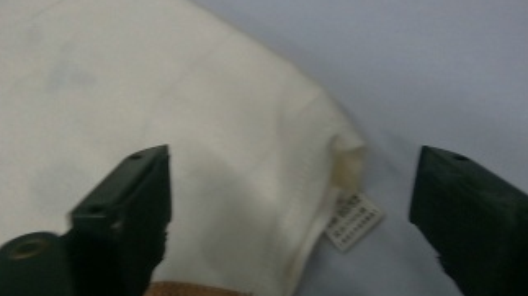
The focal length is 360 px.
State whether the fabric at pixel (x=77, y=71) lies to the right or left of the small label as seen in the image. left
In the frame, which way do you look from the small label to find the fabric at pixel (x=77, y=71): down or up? up
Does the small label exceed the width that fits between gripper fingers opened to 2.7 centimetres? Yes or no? no
